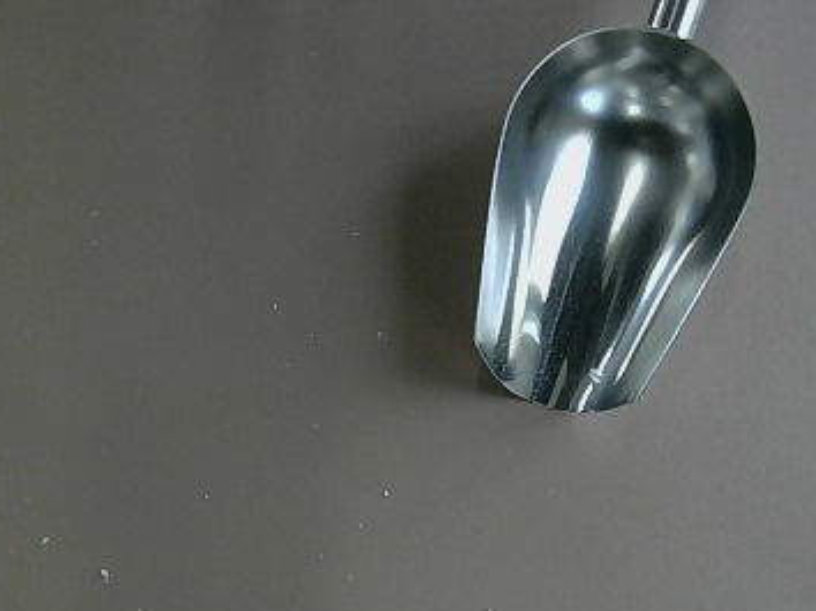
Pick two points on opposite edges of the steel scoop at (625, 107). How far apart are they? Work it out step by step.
Actual size ≈ 8.8 cm
Edge pixels: (518, 92), (753, 126)
Size in pixels = sqrt((753 - 518)^2 + (126 - 92)^2) = 237 px
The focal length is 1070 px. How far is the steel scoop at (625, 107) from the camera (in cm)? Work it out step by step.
Distance = focal length * actual size / size in pixels = 1070 * 8.8 / 237 = 39.7 cm
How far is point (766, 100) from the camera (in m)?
0.441
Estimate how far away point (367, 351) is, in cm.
42.7
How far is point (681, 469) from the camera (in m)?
0.423
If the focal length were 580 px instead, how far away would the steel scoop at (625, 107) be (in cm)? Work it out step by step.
Distance = focal length * actual size / size in pixels = 580 * 8.8 / 237 = 21.5 cm
